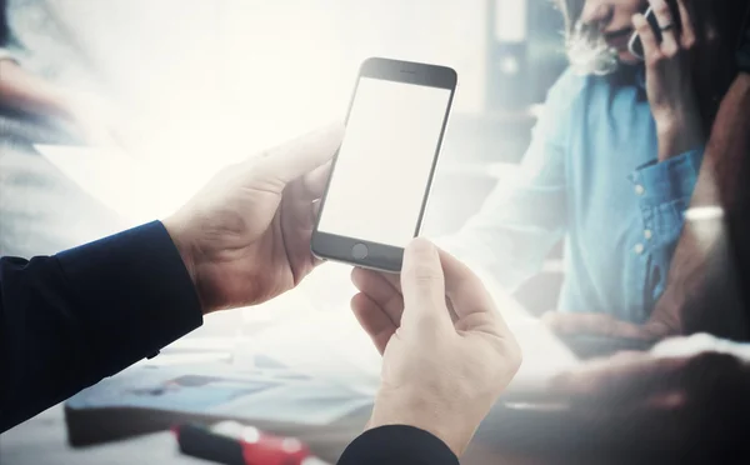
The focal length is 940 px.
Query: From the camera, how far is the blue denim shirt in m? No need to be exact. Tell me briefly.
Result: 1.6 meters or so.
